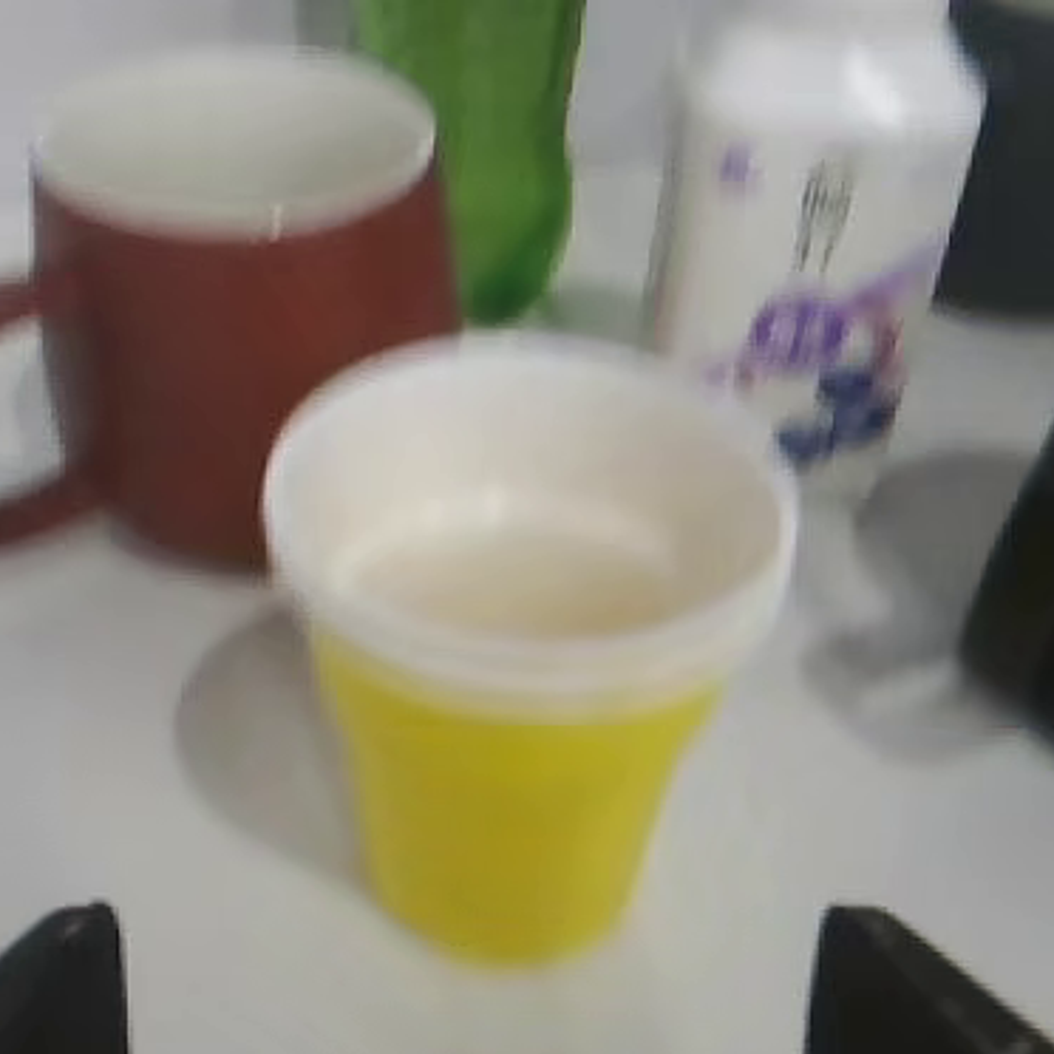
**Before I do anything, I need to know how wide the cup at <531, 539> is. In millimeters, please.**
~65 millimeters

